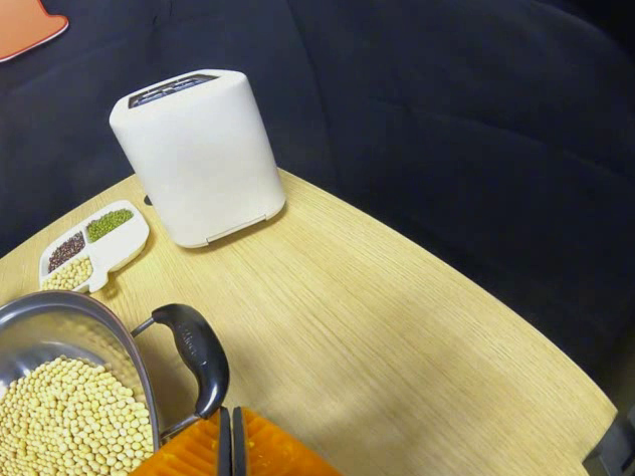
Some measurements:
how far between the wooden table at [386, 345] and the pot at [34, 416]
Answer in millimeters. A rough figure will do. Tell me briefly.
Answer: Just about 265 millimeters.
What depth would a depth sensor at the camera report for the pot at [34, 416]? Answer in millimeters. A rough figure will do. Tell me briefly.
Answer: 132 millimeters.
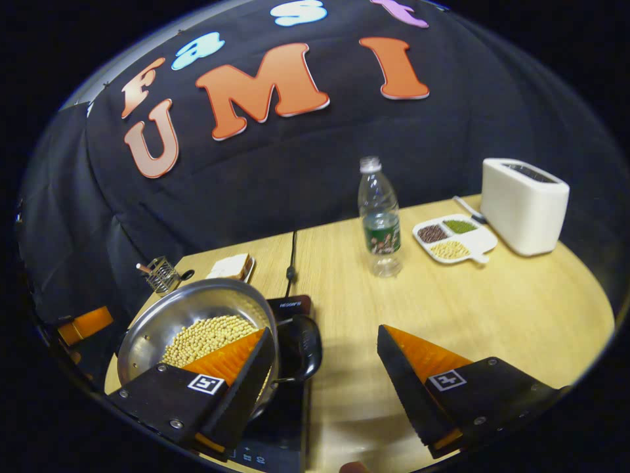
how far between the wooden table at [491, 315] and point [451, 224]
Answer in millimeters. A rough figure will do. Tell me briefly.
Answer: Just about 254 millimeters.
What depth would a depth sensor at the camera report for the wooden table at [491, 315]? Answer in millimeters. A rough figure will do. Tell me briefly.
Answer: 188 millimeters.
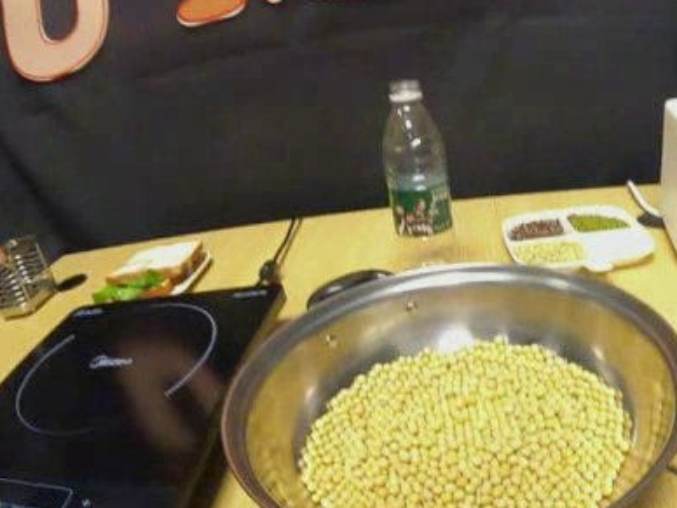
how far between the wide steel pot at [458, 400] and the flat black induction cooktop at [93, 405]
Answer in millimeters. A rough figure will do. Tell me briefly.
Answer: Just about 255 millimeters.
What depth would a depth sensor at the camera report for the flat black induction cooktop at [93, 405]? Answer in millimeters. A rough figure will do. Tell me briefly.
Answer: 358 millimeters.
